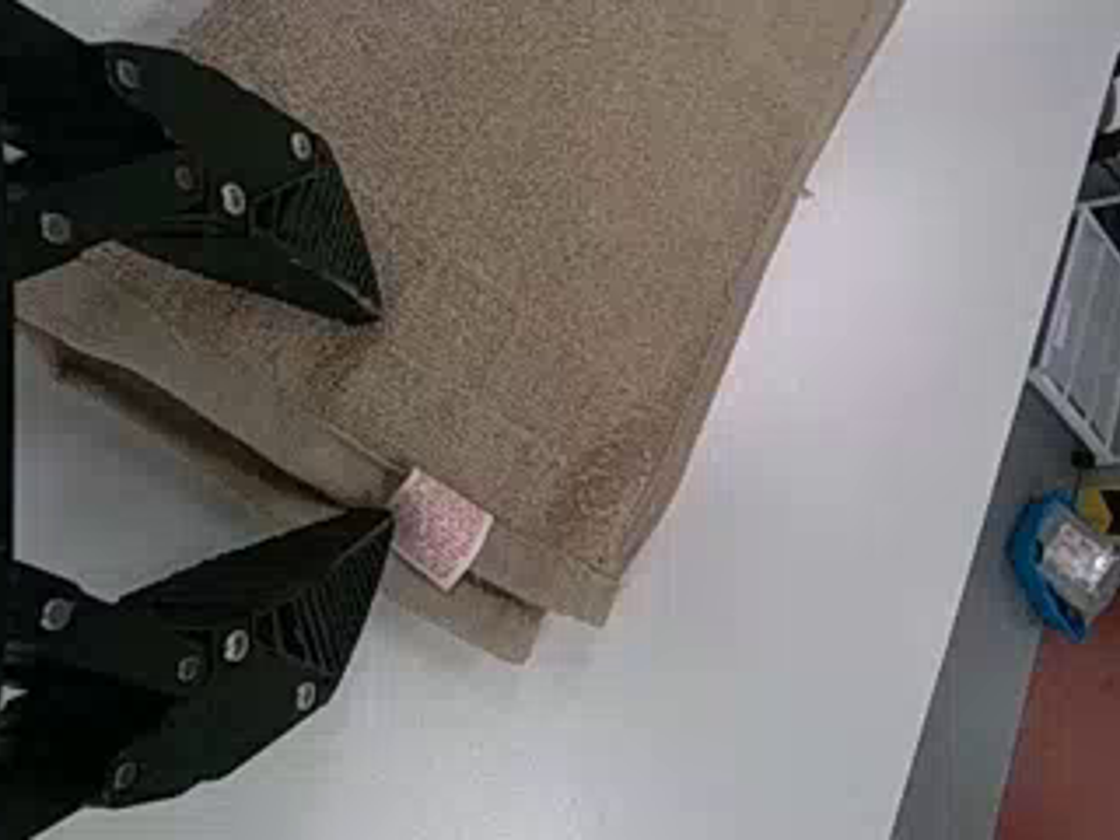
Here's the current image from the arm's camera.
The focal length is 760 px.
In this image, is the small white fabric label @ <442, 526> narrower than 6 cm? Reply YES or NO.

YES.

